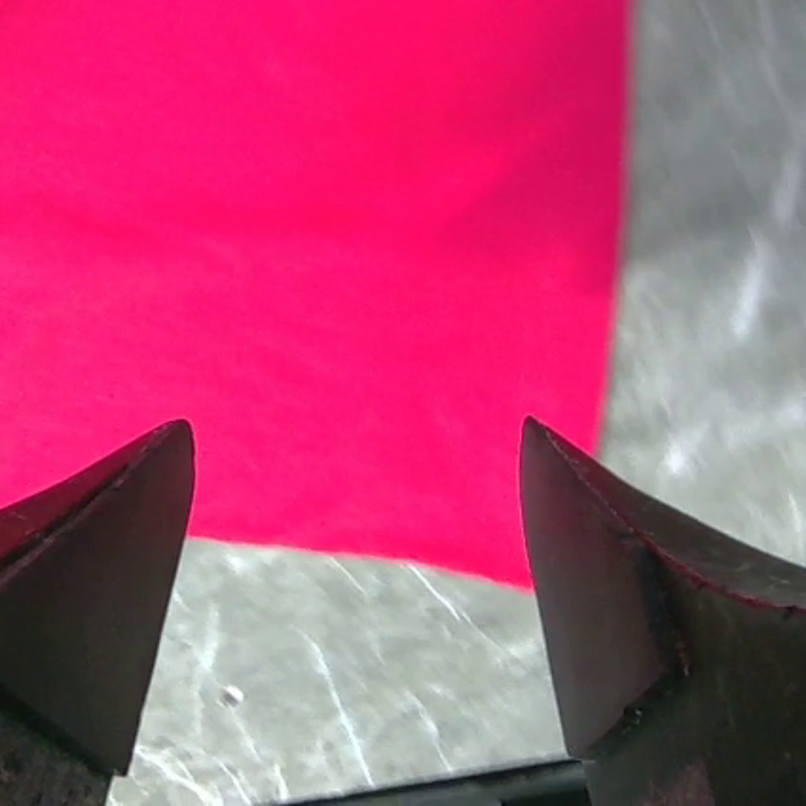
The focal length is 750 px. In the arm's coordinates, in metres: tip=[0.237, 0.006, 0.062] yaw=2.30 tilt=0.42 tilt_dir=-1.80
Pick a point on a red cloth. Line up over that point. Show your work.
Red cloth: at (247, 165)
Where the gripper would land: (413, 314)
Offset right in the image ≈ -0.042 m
Offset up in the image ≈ 0.037 m
Image right, in the arm's axes = (cos(yaw), sin(yaw)) = (cos(2.30), sin(2.30)) = (-0.666, 0.746)
Image up, in the arm's axes = (-sin(yaw), cos(yaw)) = (-0.746, -0.666)
Move = offset right × image right + offset up × image up = -0.042 × (-0.666, 0.746) + 0.037 × (-0.746, -0.666) = (0.000, -0.056) m
Goal = tip + move = (0.237, 0.006) + (0.000, -0.056) = (0.237, -0.050) m
Length of the move = √(0.000² + (-0.056)²) = 0.056 m
Lined up to begin with (within 0.02 m)? 0.056 ≥ 0.02, so no
